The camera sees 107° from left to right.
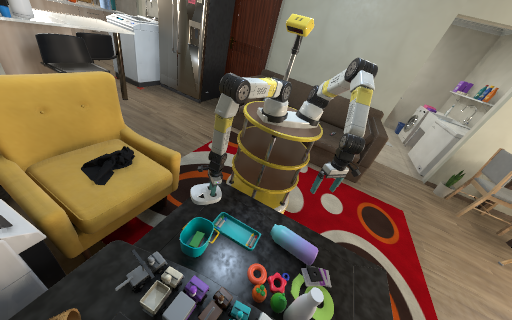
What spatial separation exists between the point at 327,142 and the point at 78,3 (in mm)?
5063

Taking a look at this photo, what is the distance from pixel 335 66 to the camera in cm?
295.1

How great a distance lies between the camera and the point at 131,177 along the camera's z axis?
1.153m

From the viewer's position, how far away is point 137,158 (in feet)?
4.263

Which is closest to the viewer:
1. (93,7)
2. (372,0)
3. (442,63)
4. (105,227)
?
(105,227)

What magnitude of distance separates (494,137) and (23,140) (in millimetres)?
4694

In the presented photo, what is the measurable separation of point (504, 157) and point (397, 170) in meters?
1.158

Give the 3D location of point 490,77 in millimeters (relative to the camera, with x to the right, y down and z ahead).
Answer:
(4586, -1613, 3720)

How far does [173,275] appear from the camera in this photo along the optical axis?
2.290ft

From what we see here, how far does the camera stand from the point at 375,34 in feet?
8.537

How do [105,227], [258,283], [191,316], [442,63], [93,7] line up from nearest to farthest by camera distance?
1. [191,316]
2. [258,283]
3. [105,227]
4. [93,7]
5. [442,63]

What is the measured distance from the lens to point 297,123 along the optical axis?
3.972 ft

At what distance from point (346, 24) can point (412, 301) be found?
3.232 metres

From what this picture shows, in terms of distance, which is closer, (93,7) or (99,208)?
(99,208)

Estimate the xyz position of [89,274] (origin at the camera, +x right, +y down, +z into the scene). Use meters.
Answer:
(-0.601, 0.413, 0.687)

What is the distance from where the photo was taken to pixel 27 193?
857 millimetres

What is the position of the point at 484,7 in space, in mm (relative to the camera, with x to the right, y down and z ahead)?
(2559, -1708, 2130)

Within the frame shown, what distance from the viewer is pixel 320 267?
38.91 inches

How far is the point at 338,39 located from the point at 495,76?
11.268 feet

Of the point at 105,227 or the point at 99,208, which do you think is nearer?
the point at 99,208

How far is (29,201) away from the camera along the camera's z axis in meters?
0.826

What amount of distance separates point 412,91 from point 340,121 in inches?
144.87

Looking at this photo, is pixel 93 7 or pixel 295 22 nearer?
pixel 295 22
